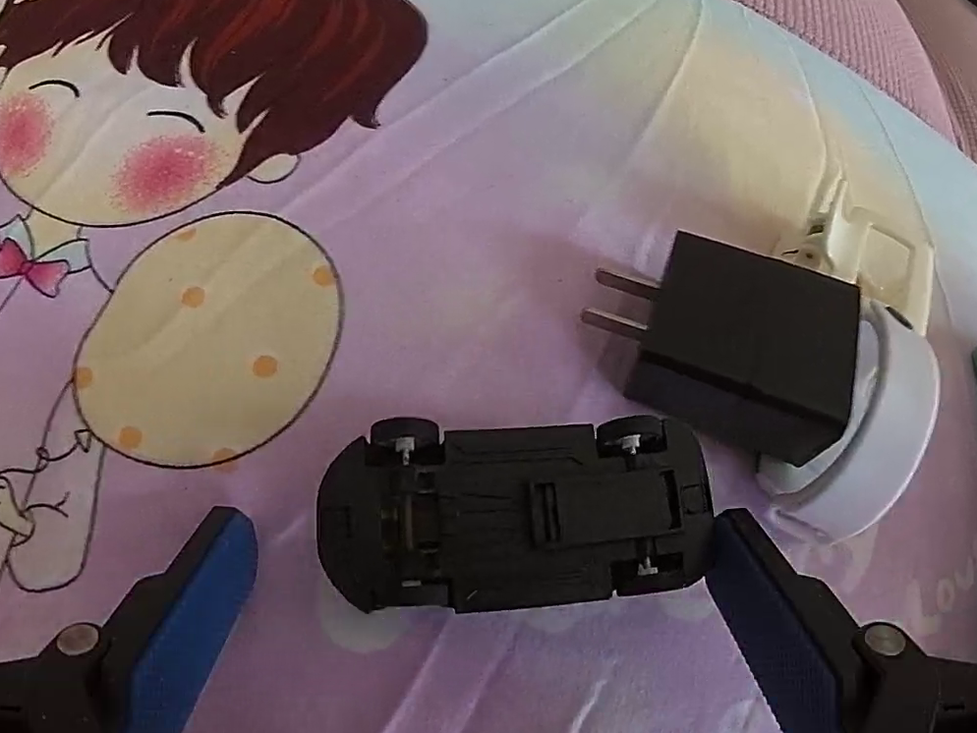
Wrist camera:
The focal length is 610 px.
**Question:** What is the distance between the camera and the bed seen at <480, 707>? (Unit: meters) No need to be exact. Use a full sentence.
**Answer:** Seen from the camera, the bed seen at <480, 707> lies at a depth of 0.11 m.

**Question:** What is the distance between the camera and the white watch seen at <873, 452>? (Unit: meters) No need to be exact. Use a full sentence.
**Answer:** Seen from the camera, the white watch seen at <873, 452> lies at a depth of 0.11 m.

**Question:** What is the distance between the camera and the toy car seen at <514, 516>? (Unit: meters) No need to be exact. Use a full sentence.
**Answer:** Seen from the camera, the toy car seen at <514, 516> lies at a depth of 0.10 m.

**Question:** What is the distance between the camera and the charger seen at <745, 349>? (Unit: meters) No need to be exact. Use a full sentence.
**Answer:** Seen from the camera, the charger seen at <745, 349> lies at a depth of 0.12 m.

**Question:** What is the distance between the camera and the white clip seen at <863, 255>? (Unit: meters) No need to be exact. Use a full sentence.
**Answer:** Seen from the camera, the white clip seen at <863, 255> lies at a depth of 0.15 m.

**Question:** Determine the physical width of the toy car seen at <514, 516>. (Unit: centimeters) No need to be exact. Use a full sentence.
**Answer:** The estimated width of the toy car seen at <514, 516> is 3 cm.

